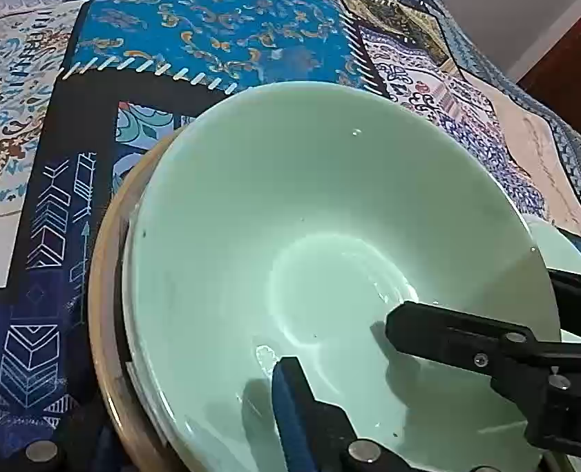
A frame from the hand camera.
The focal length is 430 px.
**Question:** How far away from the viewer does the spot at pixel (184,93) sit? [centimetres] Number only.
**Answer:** 20.6

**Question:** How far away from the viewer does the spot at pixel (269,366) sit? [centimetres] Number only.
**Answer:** 12.9

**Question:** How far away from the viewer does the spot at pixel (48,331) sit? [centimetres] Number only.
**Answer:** 11.5

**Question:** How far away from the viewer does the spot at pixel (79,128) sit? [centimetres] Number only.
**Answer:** 16.7

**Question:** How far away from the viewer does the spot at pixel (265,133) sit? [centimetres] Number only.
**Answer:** 13.2

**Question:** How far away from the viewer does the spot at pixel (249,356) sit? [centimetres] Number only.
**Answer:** 12.6

